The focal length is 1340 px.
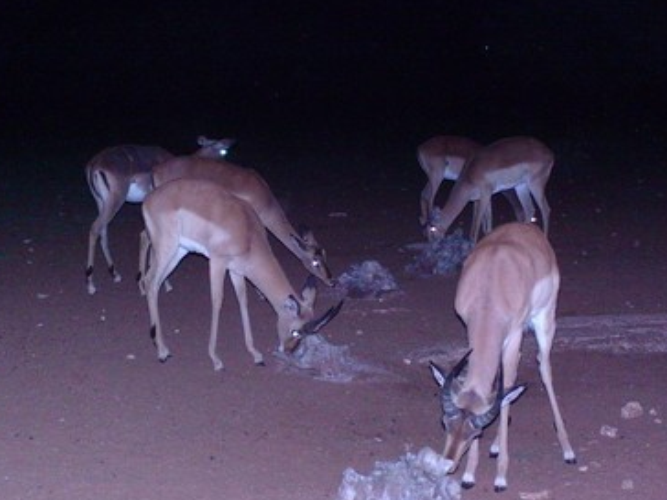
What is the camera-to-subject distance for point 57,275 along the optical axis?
43.4 ft

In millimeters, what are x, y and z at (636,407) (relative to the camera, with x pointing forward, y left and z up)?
(9029, -2049, -1065)

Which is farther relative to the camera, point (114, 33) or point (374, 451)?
point (114, 33)

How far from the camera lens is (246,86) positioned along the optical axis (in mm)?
33727

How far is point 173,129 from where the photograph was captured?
87.8 feet

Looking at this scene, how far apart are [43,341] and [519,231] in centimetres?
422

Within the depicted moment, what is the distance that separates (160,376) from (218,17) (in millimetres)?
32175

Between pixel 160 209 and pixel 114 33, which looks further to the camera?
pixel 114 33

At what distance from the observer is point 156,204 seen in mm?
10842

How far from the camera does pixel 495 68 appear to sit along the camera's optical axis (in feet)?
114

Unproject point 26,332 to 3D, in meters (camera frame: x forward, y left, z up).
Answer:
(11.01, 2.53, -0.68)

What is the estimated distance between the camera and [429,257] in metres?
13.6

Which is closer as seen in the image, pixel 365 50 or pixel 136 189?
pixel 136 189

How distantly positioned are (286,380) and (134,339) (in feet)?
5.35

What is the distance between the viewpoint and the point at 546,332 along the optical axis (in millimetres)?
8420

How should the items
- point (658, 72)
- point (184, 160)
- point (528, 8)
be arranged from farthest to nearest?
point (528, 8) > point (658, 72) > point (184, 160)

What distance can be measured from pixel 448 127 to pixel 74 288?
14.9 m

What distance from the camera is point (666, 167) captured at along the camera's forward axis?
2077 centimetres

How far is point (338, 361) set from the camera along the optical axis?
10.1 m

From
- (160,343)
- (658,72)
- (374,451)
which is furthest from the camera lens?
(658,72)

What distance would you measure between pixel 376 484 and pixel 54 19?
36.3 metres

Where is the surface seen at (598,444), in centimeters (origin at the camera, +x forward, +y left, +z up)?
(849, -168, -123)

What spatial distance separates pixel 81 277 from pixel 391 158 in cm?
982
